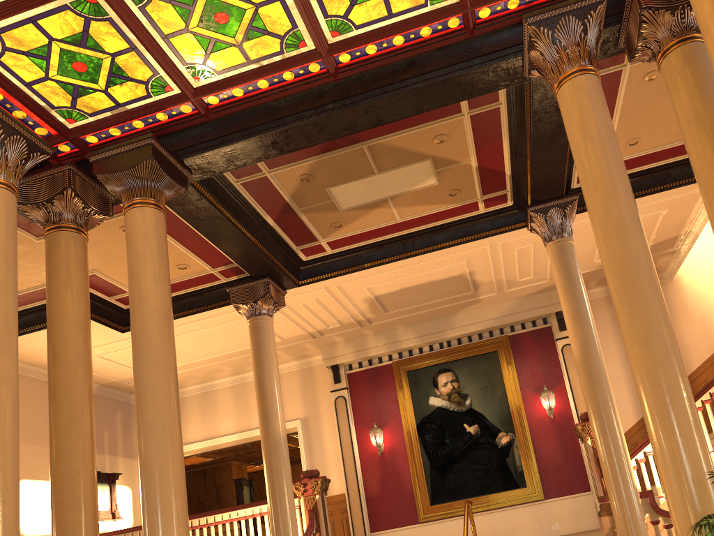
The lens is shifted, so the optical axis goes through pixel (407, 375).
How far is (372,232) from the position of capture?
846 cm

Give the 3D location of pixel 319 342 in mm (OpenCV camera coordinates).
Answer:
(-1821, -719, 12907)

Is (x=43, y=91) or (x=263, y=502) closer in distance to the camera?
(x=43, y=91)

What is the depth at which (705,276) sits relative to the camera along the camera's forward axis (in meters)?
12.4

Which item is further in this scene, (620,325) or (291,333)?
(291,333)

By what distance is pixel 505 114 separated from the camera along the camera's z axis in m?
6.45

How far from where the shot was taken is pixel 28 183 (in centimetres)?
558

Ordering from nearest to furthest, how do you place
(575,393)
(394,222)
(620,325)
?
(620,325) < (394,222) < (575,393)

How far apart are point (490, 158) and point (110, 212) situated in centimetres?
423

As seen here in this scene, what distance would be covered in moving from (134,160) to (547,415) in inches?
359

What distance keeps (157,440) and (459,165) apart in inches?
182

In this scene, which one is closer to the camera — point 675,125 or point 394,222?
point 675,125

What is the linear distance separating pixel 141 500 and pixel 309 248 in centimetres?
473

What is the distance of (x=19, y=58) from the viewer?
15.5ft

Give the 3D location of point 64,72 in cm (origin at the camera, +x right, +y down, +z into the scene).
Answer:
(-280, -247, 493)

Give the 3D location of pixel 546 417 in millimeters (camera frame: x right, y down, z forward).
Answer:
(2876, 841, 12264)

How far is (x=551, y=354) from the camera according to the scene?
12.5 m

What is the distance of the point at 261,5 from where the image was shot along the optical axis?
466 cm

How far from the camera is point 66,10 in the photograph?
4.41 metres

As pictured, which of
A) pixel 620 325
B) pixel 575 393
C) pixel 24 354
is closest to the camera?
pixel 620 325

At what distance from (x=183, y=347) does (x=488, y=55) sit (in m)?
8.48

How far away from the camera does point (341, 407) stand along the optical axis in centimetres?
1309

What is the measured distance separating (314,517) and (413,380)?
15.5 feet
